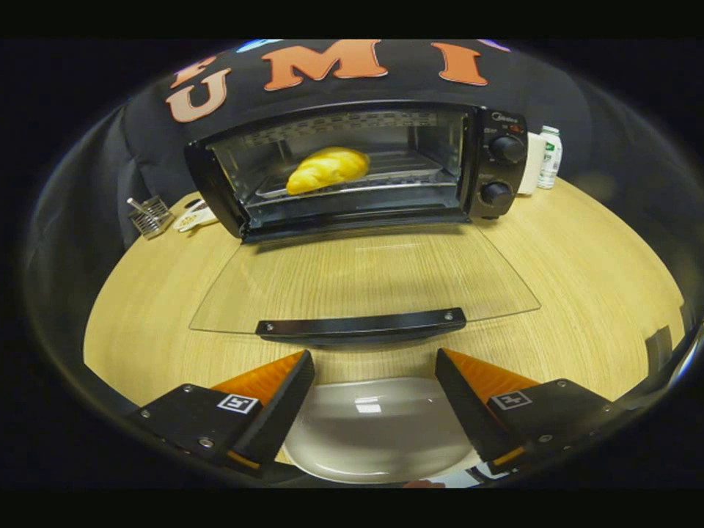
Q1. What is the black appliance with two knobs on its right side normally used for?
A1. It is used for toasting, baking or heating food.

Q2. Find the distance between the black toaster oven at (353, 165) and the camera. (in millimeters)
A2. 229 mm

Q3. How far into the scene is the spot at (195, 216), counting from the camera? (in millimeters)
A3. 422 mm

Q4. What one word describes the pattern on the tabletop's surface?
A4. Woodgrain

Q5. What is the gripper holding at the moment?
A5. Nothing, its jaws are open

